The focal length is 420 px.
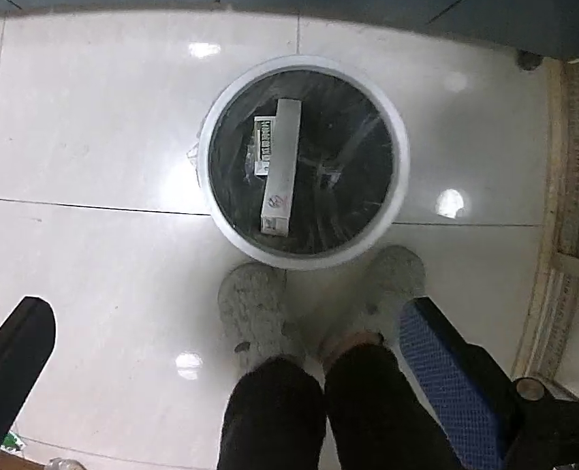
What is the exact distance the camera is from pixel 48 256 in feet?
2.37

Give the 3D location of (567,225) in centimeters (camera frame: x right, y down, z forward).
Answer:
(65.2, 0.2, 83.0)

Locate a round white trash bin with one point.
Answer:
[306, 165]

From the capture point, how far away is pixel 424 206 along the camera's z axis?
2.621 feet

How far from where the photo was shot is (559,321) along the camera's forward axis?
86.6cm

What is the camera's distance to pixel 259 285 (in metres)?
0.74

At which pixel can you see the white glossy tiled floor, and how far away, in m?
(84, 139), 0.695 m

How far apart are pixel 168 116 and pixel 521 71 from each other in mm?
765

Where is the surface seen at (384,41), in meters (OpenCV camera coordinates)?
(0.193, -0.363, 0.734)

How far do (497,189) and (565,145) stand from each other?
0.755 feet

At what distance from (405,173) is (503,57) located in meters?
0.54

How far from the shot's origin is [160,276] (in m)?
0.76

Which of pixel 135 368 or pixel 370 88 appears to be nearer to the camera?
pixel 370 88

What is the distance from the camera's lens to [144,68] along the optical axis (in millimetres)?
686

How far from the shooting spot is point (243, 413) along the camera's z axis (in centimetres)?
55.4

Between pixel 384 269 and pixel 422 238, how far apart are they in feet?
0.38

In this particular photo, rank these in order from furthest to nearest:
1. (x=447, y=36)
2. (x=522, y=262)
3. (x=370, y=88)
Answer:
(x=522, y=262), (x=447, y=36), (x=370, y=88)

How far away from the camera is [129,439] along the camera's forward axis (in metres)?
0.81

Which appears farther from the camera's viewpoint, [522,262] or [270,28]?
[522,262]
